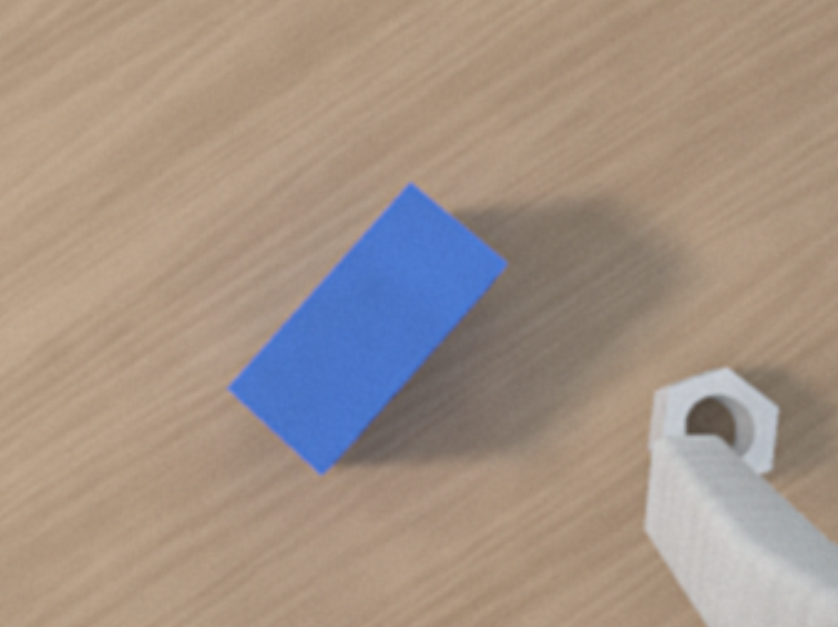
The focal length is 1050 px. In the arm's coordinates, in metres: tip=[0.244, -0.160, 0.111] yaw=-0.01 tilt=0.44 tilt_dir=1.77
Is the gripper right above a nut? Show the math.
Nut: at (734, 399)
Where the gripper would land: (325, 464)
Gap right in the image ≈ 0.097 m
Gap up in the image ≈ 0.015 m
Image right, in the arm's axes = (cos(yaw), sin(yaw)) = (cos(-0.01), sin(-0.01)) = (1.000, -0.010)
Image up, in the arm's axes = (-sin(yaw), cos(yaw)) = (0.010, 1.000)
Move = gap right × image right + gap up × image up = 0.097 × (1.000, -0.010) + 0.015 × (0.010, 1.000) = (0.097, 0.014) m
Goal = tip + move = (0.244, -0.160) + (0.097, 0.014) = (0.341, -0.146) m
Length of the move = √(0.097² + 0.014²) = 0.098 m
Lined up (within 0.02 m)? 0.098 ≥ 0.02, so no
